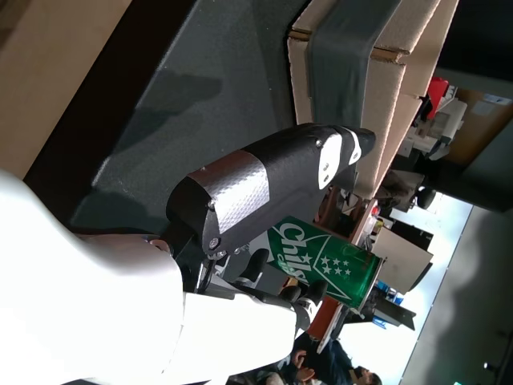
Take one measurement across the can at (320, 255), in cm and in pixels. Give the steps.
Real span ≈ 4.7 cm
Opposite edges: (307, 282), (331, 235)
Apparent span = √((331 − 307)² + (282 − 235)²) = 53 px
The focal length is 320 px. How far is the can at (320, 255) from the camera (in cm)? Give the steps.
Distance = focal length × real span ÷ apparent span = 320 × 4.7 ÷ 53 = 28.4 cm
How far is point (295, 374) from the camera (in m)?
2.15
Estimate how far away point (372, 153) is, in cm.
30.3
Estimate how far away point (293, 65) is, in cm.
25.8
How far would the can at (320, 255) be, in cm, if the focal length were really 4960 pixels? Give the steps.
Distance = focal length × real span ÷ apparent span = 4960 × 4.7 ÷ 53 = 439.8 cm
